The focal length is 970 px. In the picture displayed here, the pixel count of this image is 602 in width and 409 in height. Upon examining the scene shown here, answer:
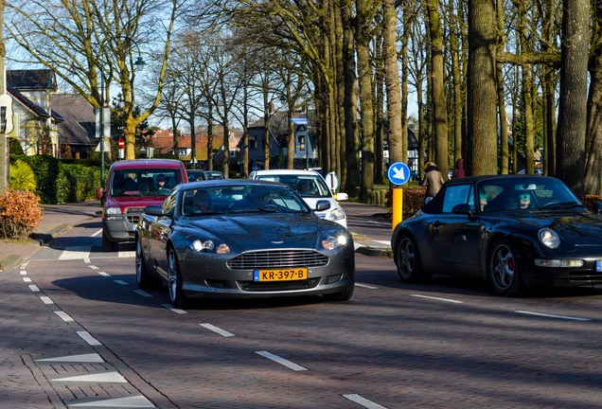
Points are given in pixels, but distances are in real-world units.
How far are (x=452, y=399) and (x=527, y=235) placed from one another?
5250 millimetres

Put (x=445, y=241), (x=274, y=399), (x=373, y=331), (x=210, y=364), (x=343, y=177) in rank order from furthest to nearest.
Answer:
(x=343, y=177) → (x=445, y=241) → (x=373, y=331) → (x=210, y=364) → (x=274, y=399)

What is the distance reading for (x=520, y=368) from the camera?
6855 millimetres

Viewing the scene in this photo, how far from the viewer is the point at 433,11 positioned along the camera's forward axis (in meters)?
30.9

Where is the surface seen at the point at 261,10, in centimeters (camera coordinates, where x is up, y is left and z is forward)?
(713, 145, 3559)

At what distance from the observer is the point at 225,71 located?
60406 millimetres

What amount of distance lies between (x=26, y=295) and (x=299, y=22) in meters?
27.9

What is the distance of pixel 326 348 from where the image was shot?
7902mm

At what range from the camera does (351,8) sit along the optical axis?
37344 millimetres

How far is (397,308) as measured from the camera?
34.4 feet

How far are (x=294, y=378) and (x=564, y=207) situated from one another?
20.4ft

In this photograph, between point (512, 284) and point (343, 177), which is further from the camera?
point (343, 177)

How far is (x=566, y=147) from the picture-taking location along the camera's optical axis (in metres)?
20.4

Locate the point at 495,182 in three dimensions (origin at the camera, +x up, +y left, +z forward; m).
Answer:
(0.28, -2.45, 12.18)

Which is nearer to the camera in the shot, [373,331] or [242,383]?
[242,383]

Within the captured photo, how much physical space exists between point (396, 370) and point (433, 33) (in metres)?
25.5

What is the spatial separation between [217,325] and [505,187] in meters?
4.47

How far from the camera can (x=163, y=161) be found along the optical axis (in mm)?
21984

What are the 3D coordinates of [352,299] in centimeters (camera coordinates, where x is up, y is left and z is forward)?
(-112, -61, 1135)

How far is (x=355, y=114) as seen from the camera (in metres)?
38.9

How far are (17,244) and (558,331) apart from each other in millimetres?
16309

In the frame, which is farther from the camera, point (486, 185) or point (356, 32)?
point (356, 32)

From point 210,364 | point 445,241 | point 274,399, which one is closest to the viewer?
point 274,399
